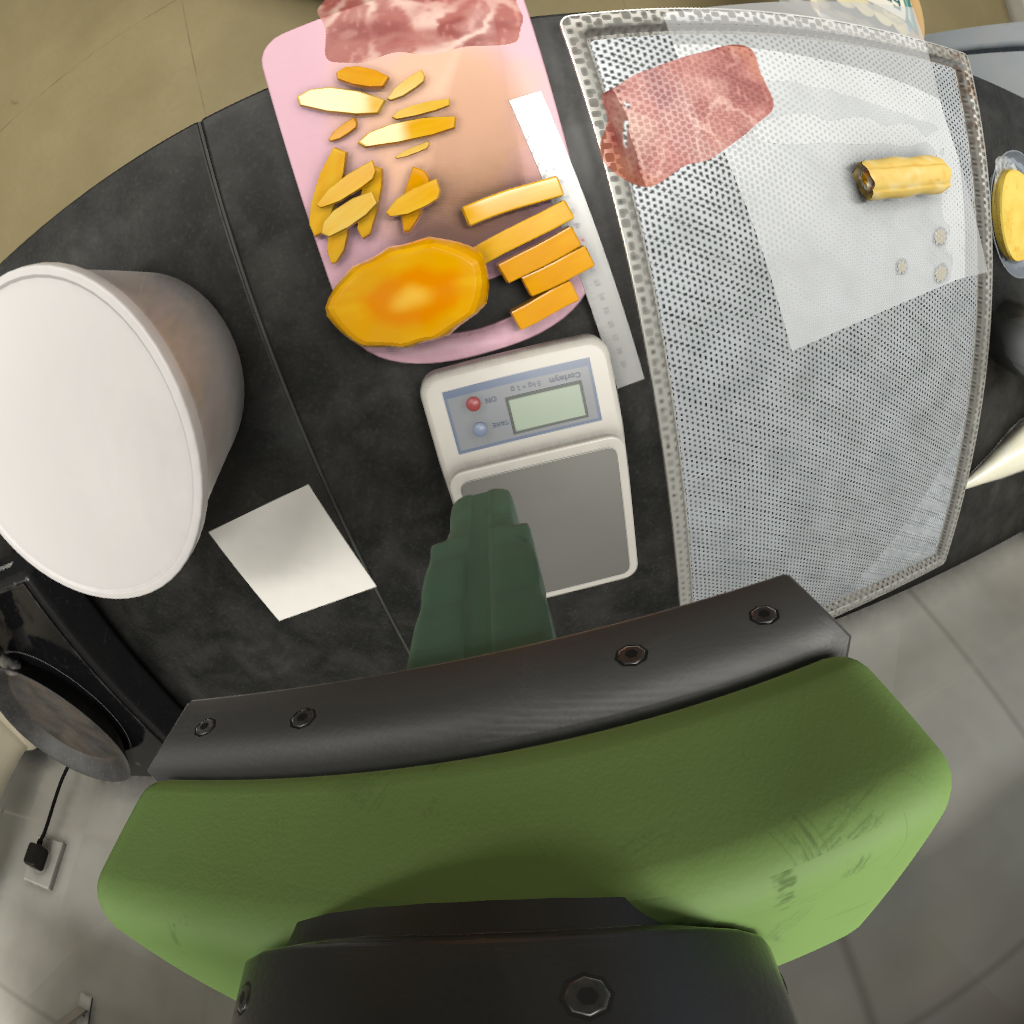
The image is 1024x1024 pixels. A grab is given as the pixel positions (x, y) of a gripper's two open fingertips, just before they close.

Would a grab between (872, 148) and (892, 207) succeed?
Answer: Yes

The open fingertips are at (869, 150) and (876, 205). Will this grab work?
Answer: Yes

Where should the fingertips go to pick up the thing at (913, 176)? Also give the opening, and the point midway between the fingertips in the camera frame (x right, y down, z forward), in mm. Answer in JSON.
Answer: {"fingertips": [[893, 143], [905, 208]], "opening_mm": 56, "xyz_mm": [312, -270, 253]}

